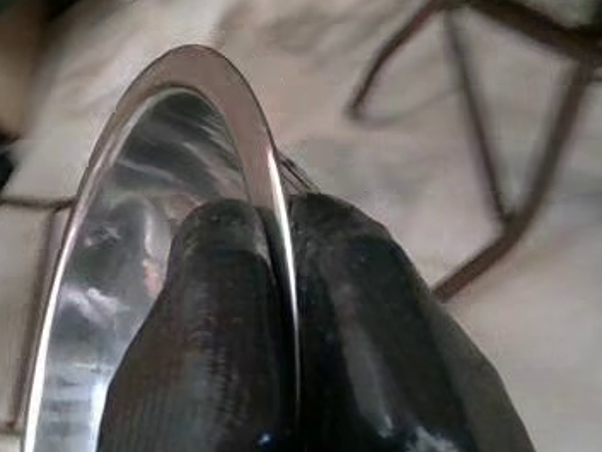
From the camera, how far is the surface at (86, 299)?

Approximately 19.8 centimeters

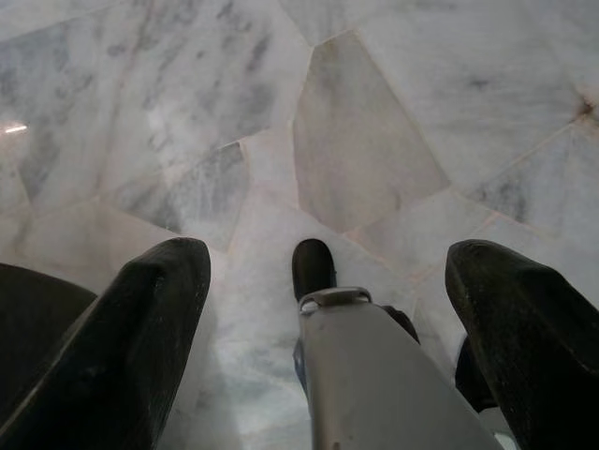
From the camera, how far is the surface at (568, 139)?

Approximately 71.1 centimeters

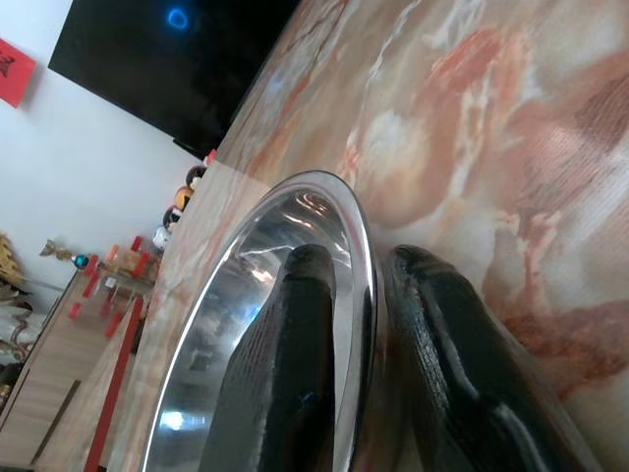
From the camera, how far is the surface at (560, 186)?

Approximately 10.8 centimeters

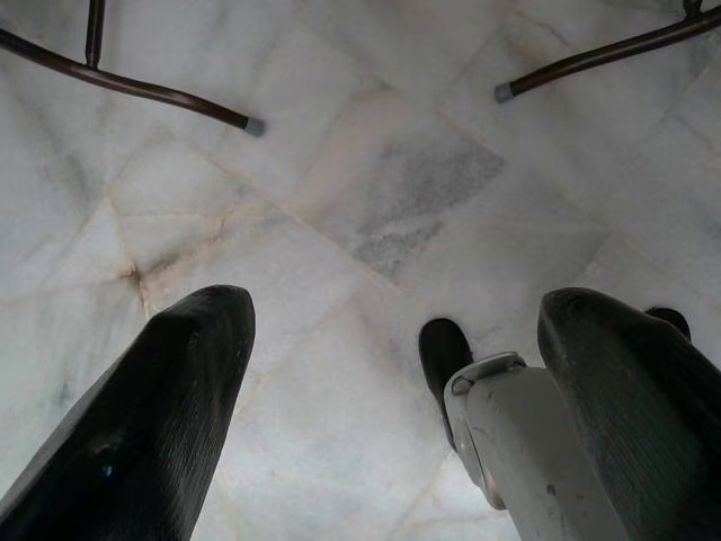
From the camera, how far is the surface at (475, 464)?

Approximately 30.1 centimeters

